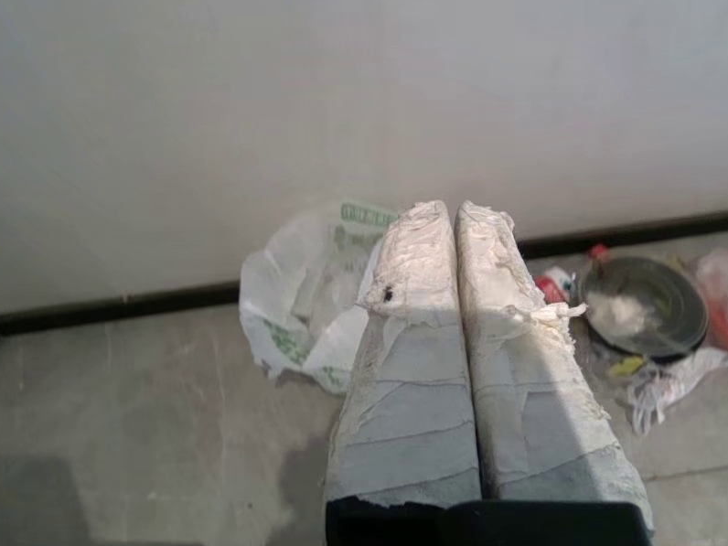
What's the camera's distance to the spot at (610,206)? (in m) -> 0.885 meters, roughly.
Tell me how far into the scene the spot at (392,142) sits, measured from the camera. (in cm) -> Maybe 73.9 centimeters.
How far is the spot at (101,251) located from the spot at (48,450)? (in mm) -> 282 millimeters or so.
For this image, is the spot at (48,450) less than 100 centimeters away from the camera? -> yes
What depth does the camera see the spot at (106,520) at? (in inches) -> Approximately 30.6 inches.
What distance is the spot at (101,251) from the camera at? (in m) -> 0.850 meters or so.
